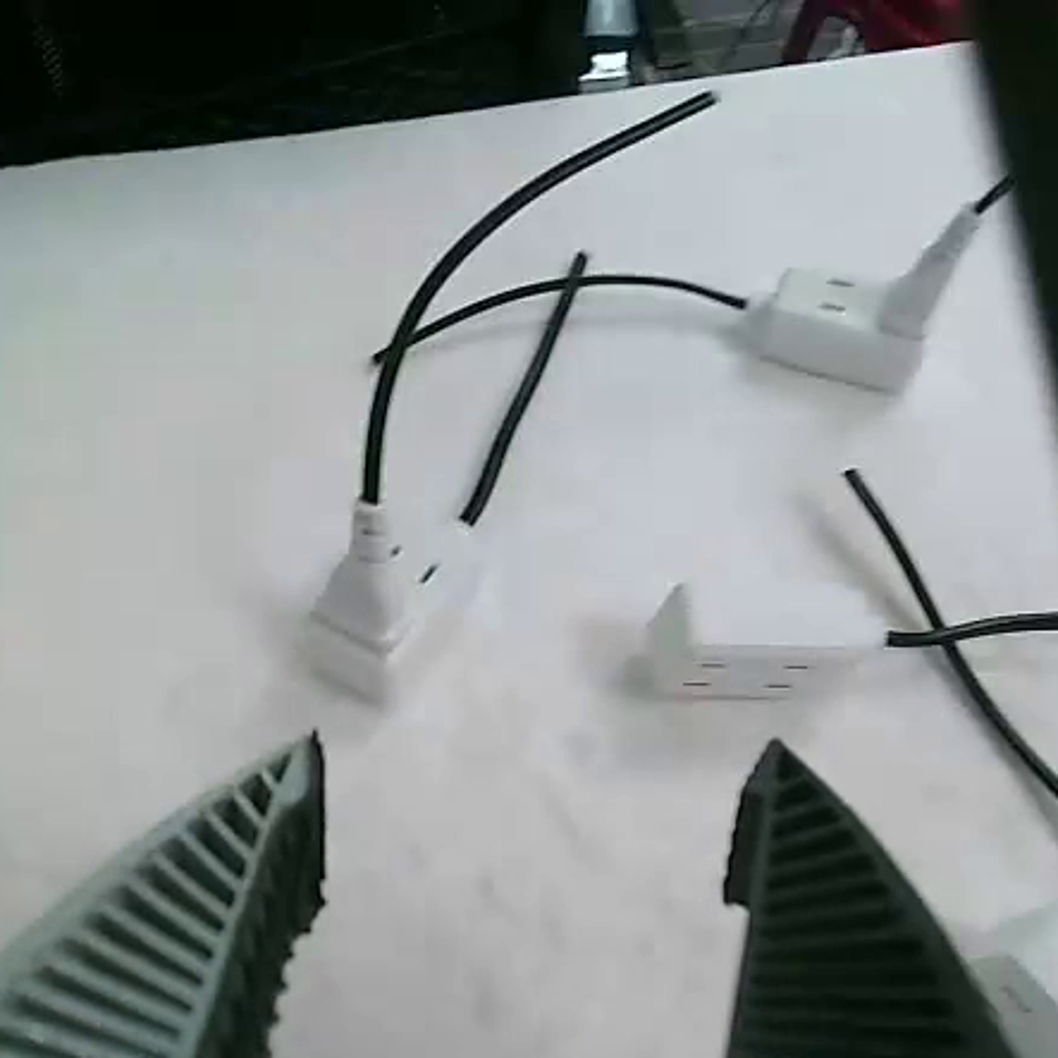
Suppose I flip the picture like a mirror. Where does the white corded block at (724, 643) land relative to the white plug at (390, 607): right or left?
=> left
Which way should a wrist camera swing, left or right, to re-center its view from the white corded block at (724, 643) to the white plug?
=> left
